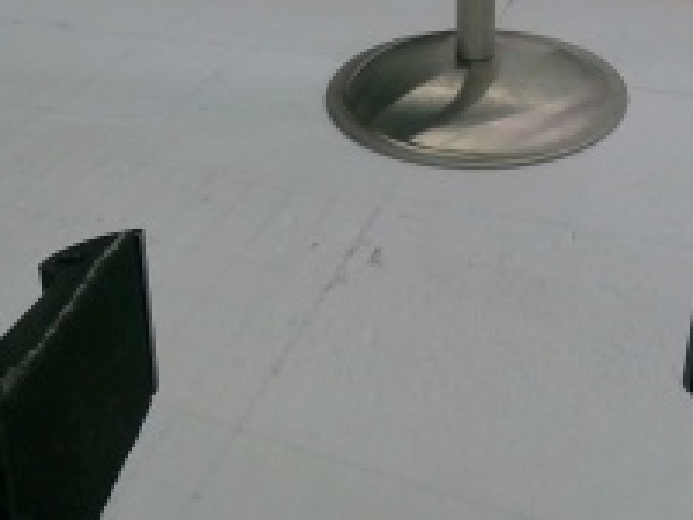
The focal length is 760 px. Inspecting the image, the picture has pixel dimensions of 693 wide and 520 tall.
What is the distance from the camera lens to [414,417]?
8.70 inches

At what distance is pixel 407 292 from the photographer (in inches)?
10.36

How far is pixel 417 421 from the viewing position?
22.0cm

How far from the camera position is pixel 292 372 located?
0.238m

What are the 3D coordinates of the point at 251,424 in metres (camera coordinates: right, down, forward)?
(-0.028, 0.048, 0.222)

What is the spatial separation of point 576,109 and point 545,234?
0.090 m

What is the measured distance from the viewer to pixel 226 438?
8.63 inches

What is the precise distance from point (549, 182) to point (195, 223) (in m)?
0.146

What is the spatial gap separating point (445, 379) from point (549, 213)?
9.6cm

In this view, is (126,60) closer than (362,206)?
No

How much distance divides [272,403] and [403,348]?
4.6 centimetres

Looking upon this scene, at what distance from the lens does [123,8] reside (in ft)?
1.665

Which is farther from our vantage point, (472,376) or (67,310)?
(472,376)

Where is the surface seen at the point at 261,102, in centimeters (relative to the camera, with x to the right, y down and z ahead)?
(-4.3, -8.1, 38.3)

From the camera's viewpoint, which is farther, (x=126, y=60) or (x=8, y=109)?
(x=126, y=60)

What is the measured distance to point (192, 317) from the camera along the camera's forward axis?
0.261 metres

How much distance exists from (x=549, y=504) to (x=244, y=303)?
12.1 cm

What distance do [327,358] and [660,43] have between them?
0.286 metres

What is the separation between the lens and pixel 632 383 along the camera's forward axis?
0.740ft

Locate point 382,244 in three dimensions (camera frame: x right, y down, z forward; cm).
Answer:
(1.4, -0.6, 28.6)

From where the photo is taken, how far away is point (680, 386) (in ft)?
0.731

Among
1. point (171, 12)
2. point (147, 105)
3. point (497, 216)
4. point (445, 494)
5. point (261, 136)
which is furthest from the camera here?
point (171, 12)

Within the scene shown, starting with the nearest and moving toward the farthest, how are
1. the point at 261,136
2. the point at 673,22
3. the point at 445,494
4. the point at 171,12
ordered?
the point at 445,494 < the point at 261,136 < the point at 673,22 < the point at 171,12
